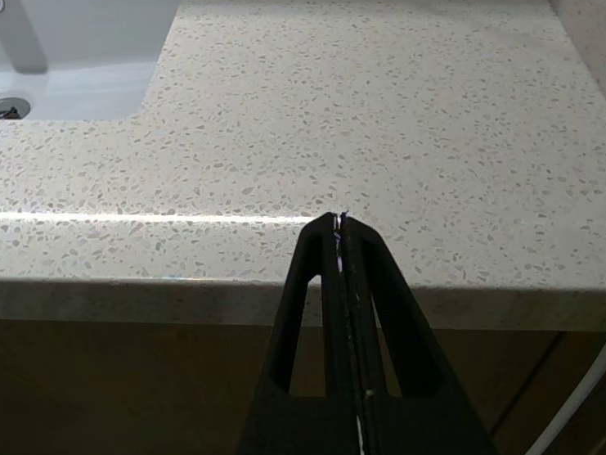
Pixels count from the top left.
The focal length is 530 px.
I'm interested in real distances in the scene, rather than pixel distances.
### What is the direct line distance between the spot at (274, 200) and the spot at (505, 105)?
Somewhere around 4.7in.

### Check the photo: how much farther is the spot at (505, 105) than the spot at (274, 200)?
1.8in behind.

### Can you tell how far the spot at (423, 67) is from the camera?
10.1in or so.

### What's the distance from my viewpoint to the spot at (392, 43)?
The spot at (392, 43) sits about 10.7in away.

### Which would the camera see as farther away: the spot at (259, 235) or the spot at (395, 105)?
The spot at (395, 105).

